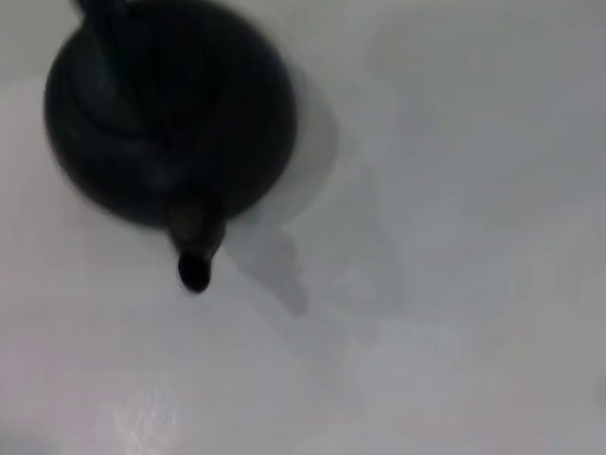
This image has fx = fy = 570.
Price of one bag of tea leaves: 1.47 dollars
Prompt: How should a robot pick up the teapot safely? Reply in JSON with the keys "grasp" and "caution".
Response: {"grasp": "hold it by the handle", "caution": "keep it level so nothing pours from the spout"}

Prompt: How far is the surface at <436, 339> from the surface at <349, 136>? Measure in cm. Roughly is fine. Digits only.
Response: 12

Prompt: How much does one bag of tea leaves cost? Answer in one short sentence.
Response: One bag of tea leaves costs 1.47 dollars.

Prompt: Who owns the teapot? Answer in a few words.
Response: Can't tell from the photo.

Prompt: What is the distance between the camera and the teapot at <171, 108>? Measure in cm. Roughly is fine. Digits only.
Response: 25

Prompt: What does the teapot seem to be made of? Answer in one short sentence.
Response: It looks like dark ceramic or cast iron, though the blur makes it hard to be sure.

